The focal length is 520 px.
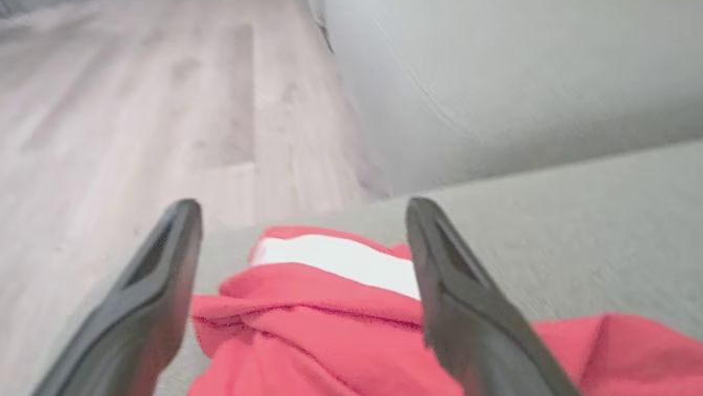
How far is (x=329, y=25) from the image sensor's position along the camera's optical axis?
1450 millimetres

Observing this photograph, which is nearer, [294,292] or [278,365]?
[278,365]

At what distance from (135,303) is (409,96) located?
671 mm

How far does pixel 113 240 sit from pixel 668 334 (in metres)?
1.03

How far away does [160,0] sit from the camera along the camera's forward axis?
9.349 feet

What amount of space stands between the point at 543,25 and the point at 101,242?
92.1 cm

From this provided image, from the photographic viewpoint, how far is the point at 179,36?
7.278ft

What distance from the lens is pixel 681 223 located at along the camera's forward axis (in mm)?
362

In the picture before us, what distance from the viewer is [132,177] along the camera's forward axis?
125.6 cm

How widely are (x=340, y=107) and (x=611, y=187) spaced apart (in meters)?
1.08

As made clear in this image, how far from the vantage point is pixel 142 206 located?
1.15m

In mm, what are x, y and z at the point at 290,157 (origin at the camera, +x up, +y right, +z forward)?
(99, -147, 1242)

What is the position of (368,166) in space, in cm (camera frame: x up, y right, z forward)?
(7.1, 3.9, 116.9)

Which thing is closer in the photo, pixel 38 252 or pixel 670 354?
pixel 670 354

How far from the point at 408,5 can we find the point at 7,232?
101.6cm

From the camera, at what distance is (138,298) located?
78 millimetres

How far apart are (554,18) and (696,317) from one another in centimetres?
56.1

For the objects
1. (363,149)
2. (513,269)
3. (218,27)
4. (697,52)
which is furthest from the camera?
(218,27)

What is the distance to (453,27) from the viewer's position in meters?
0.80

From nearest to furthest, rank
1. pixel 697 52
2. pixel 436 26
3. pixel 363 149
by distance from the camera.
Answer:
pixel 697 52
pixel 436 26
pixel 363 149

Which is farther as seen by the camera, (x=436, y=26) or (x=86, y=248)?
(x=86, y=248)

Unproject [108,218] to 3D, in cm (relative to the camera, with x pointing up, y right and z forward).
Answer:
(-4.7, -54.7, 111.9)

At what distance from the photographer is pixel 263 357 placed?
212 millimetres
